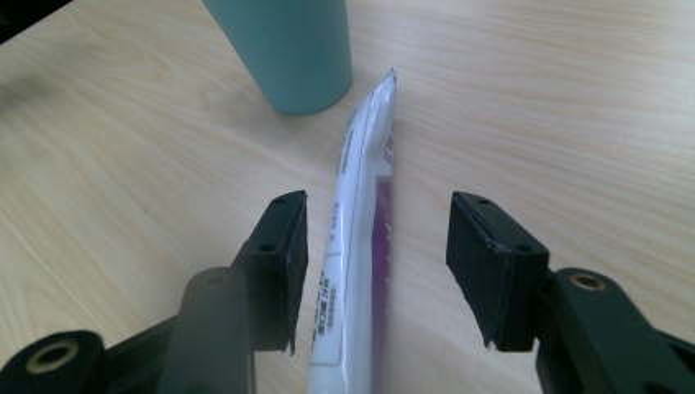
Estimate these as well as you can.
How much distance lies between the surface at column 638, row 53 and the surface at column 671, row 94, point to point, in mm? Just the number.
39

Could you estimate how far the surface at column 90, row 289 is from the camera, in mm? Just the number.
209

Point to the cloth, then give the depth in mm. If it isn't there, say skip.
skip

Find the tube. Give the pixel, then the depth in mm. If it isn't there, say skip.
column 361, row 247, 159 millimetres

